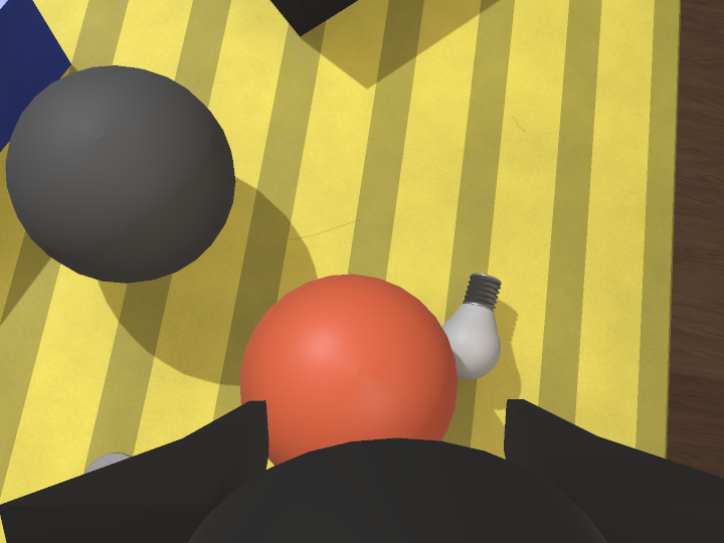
- How far from the camera would you say the ball at [349, 367] is?
- 16.6 centimetres
- Check the photo: how much farther is the bulb at [476, 329] than the point at [42, 238]?
- 3.6 centimetres
- Tell me the distance from the viewpoint to the point at [206, 275].
- 23.4 centimetres
- How distant is the point at [555, 355] from the ball at [349, 367]?
- 10.9 centimetres
- I need to know: is the point at [388, 387] nearer the camera than the point at [449, 288] is?
- Yes
- What's the distance from my viewpoint to the point at [555, 355]?
- 24.3 centimetres
